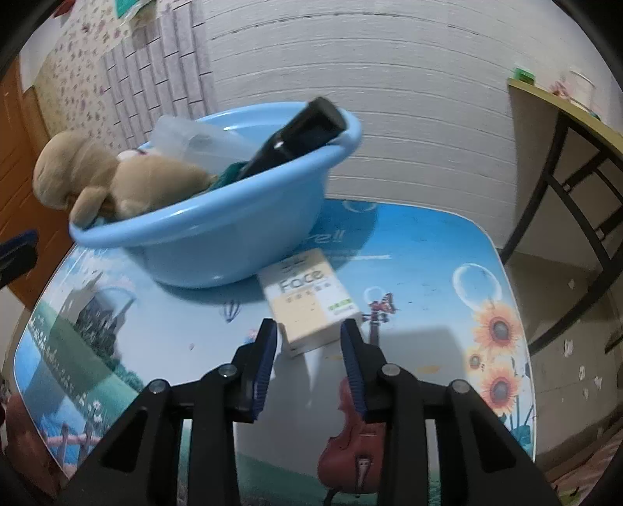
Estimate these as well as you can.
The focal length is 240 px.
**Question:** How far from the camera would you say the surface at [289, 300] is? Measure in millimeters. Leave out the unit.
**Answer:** 139

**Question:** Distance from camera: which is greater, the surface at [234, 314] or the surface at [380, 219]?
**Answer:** surface at [380, 219]

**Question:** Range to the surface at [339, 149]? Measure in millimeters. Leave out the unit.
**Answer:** 111

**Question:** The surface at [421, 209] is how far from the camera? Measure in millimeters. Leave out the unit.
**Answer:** 229

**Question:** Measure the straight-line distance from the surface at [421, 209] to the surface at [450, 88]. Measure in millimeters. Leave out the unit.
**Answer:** 535

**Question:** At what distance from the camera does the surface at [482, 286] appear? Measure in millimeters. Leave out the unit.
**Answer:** 157

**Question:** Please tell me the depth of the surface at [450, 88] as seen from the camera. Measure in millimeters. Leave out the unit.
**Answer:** 433

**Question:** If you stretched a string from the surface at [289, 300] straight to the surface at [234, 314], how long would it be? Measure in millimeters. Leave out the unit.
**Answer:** 47

